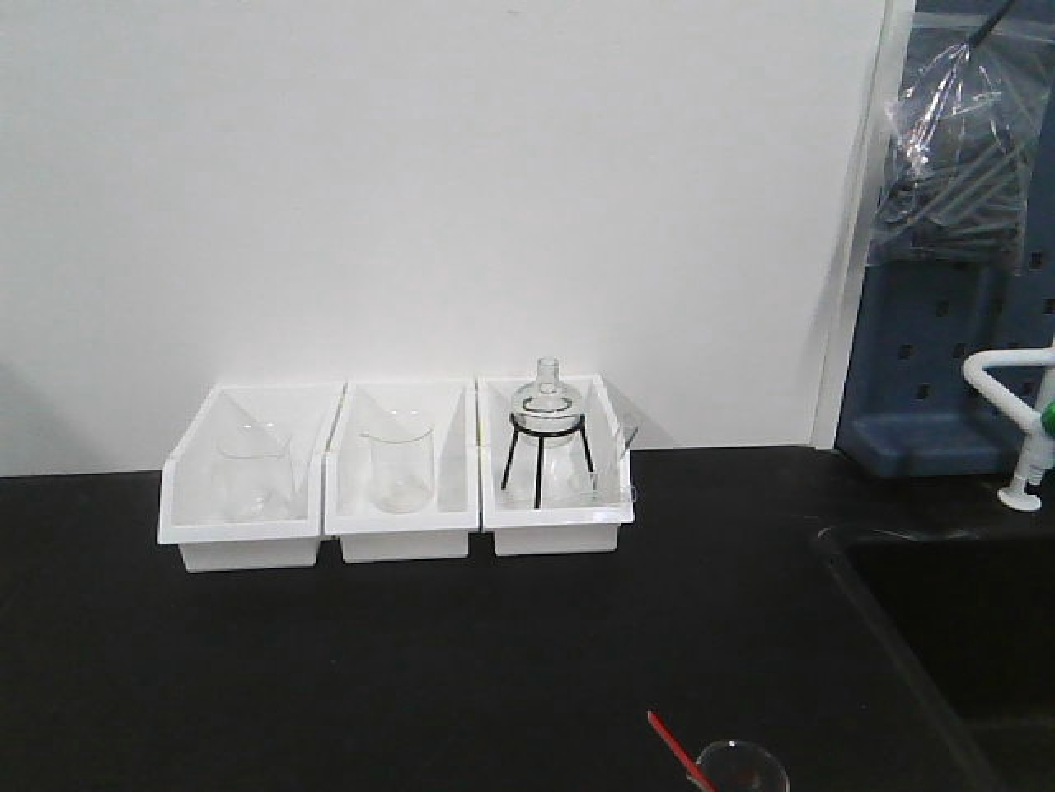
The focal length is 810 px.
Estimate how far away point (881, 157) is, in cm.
91.3
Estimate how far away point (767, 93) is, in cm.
90.0
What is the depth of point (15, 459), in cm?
99.3
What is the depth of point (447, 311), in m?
0.966
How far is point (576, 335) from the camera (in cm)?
99.6
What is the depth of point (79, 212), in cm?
88.7
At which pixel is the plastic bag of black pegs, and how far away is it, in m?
(968, 103), 0.867 m
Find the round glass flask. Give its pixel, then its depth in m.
(548, 414), 0.875 m
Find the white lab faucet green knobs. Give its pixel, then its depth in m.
(1012, 408), 0.771 m
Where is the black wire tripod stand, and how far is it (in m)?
(541, 436), 0.871 m
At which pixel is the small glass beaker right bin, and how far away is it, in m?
(612, 476), 0.840 m
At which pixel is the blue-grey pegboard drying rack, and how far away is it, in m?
(910, 410), 1.042 m
